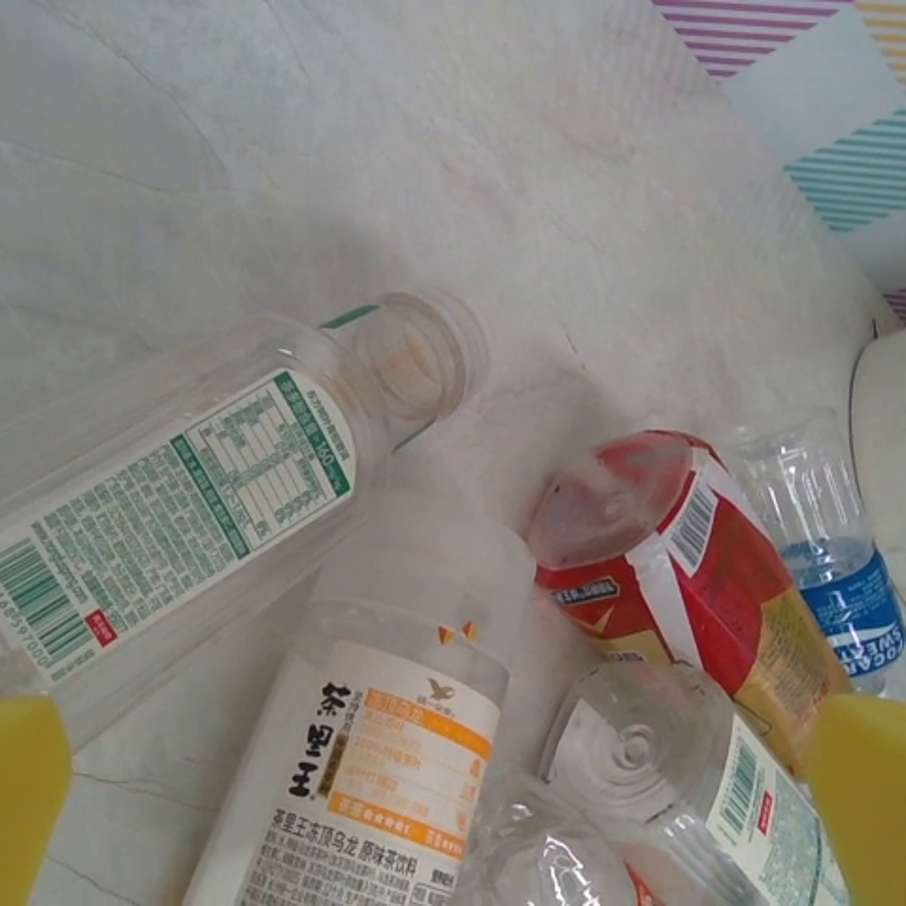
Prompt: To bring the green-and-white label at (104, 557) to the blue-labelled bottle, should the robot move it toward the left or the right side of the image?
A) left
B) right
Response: B)

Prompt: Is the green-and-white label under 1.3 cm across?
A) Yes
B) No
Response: B)

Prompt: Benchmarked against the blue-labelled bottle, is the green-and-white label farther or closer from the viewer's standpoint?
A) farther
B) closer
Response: B)

